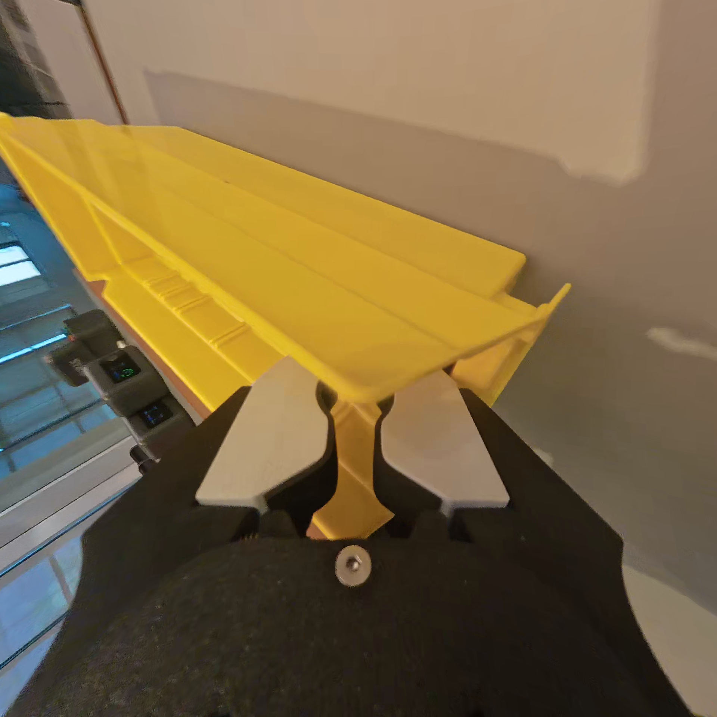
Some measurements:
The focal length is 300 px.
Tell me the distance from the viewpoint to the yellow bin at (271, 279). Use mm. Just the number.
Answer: 74
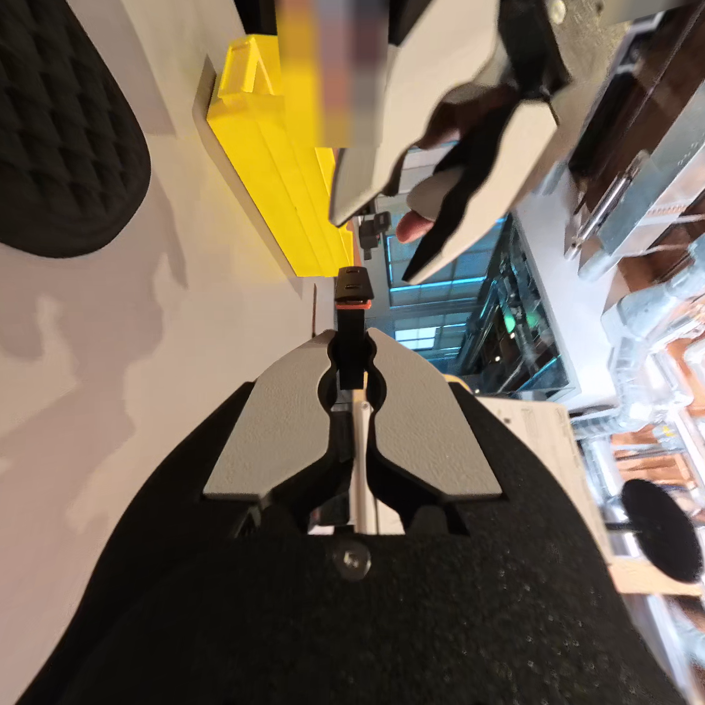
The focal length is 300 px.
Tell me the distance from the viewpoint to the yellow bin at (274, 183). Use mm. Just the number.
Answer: 356
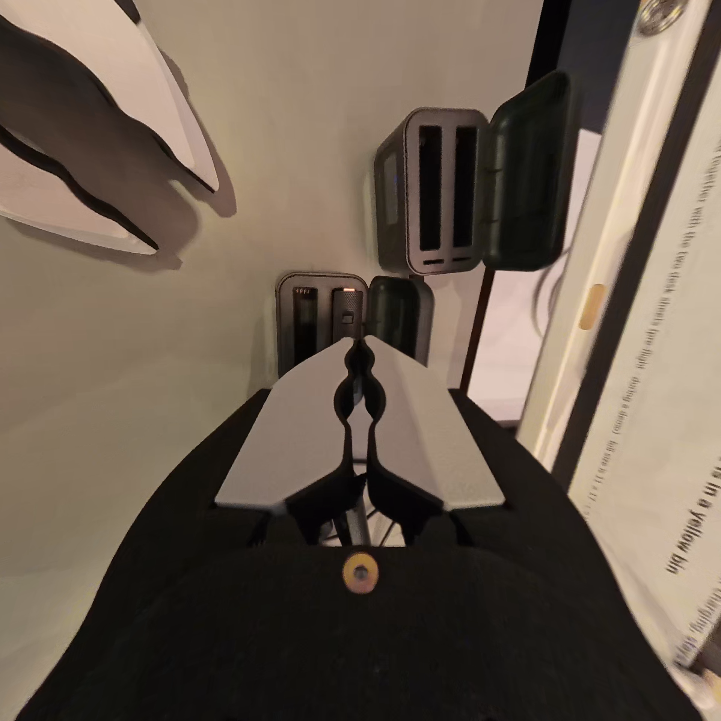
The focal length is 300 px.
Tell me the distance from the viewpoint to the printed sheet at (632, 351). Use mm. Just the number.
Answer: 123
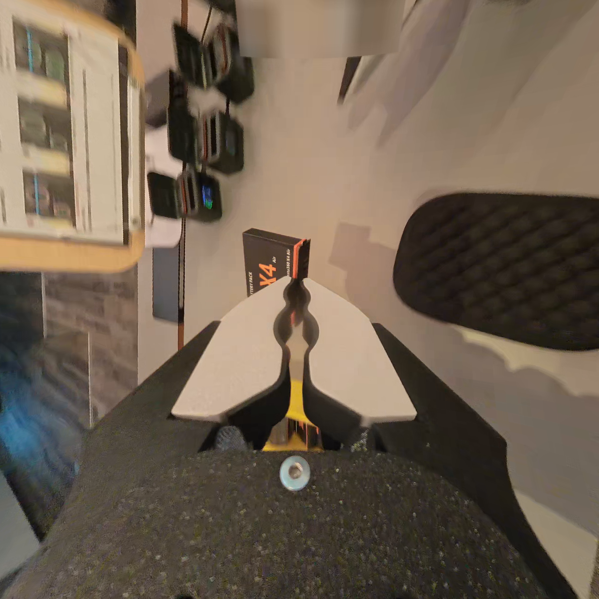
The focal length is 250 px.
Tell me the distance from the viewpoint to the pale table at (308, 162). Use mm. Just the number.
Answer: 342
